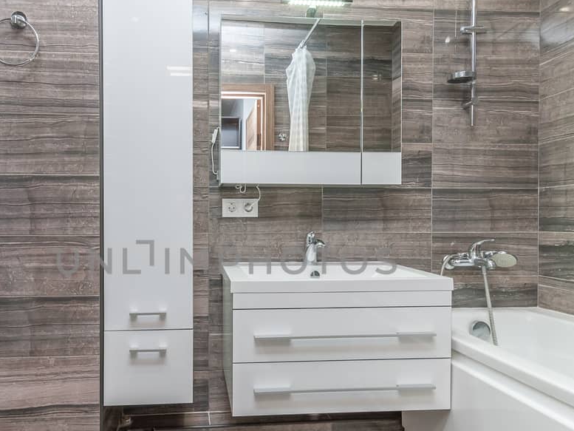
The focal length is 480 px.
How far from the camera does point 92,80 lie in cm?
155

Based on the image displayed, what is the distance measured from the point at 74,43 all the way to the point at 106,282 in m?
0.79

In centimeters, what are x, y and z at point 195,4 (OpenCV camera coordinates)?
(-40, -87, 204)

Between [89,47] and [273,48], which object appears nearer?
[89,47]

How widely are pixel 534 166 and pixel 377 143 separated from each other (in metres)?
0.77

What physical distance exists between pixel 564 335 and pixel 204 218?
1556mm

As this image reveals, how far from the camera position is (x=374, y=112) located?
7.21 feet

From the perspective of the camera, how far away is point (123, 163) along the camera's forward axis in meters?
1.60

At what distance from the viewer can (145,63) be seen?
1636mm

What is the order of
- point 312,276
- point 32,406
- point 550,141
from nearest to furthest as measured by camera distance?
point 32,406 < point 312,276 < point 550,141

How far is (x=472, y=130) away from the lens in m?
2.34

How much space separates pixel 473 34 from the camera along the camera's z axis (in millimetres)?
2315

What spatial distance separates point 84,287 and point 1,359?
0.36 meters

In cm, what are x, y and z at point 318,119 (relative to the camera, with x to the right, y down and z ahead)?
(11, -40, 211)

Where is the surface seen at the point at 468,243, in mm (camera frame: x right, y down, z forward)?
(804, 141, 2312)

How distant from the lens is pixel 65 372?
147 centimetres

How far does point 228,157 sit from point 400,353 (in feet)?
3.30

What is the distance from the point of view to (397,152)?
2195 millimetres

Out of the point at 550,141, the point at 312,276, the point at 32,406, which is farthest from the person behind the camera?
the point at 550,141

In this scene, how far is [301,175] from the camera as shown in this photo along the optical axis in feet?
6.74

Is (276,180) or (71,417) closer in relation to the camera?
(71,417)

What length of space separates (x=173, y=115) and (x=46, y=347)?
0.90 metres

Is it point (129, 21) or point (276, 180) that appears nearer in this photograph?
point (129, 21)
